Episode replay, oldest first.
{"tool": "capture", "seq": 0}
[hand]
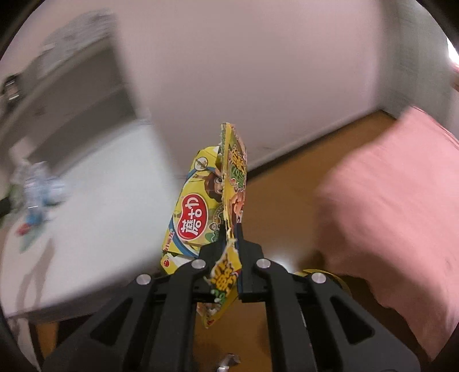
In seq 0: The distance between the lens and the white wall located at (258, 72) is 69.1 centimetres.
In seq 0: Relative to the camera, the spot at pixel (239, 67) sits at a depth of 64.0 centimetres.
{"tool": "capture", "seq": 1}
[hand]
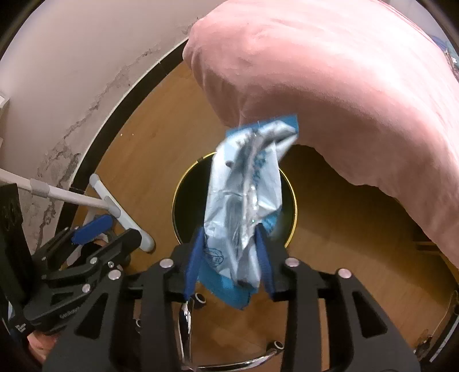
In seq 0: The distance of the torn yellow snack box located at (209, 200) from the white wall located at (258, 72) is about 79.5 centimetres.
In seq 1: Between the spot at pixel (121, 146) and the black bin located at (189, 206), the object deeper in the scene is the spot at pixel (121, 146).
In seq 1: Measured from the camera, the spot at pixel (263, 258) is 8.7 centimetres away.
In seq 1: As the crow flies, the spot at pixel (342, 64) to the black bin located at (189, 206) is 38.4 centimetres.
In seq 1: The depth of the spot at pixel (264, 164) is 11.2 centimetres.
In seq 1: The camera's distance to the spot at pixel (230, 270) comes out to 11.0 centimetres.
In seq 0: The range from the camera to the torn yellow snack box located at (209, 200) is 14.8 centimetres.
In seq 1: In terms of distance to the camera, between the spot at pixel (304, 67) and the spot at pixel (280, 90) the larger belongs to the spot at pixel (280, 90).
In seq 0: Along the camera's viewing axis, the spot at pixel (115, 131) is 43.2 centimetres out.
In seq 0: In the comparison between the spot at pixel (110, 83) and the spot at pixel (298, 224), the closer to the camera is the spot at pixel (110, 83).
